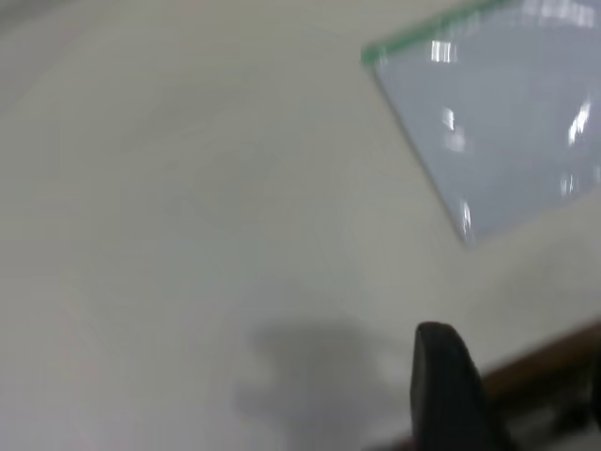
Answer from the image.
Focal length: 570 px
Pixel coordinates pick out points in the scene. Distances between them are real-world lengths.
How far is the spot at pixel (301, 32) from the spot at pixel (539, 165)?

28.1cm

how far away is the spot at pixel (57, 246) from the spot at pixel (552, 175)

50.5cm

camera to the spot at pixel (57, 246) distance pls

59.7cm

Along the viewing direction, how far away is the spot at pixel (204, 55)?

61.6cm

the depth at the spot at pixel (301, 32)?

61.4cm

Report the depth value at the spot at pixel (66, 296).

58.9cm

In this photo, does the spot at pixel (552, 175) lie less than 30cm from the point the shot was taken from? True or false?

false

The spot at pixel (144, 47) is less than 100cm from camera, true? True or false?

true

